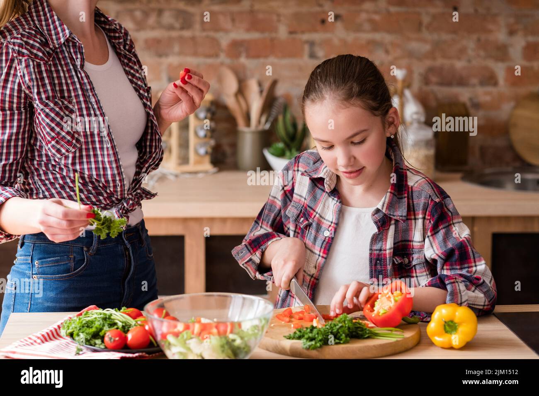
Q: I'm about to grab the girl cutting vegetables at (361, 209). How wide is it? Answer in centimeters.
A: about 37.8 cm
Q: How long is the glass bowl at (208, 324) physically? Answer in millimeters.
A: about 175 mm
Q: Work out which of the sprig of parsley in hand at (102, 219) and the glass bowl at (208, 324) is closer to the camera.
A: the glass bowl
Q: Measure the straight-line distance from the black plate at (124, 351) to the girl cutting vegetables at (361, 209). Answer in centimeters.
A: about 59.8 cm
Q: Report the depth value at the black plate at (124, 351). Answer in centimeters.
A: about 142.8 cm
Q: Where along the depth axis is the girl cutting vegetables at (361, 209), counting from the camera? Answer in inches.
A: about 71.5 in
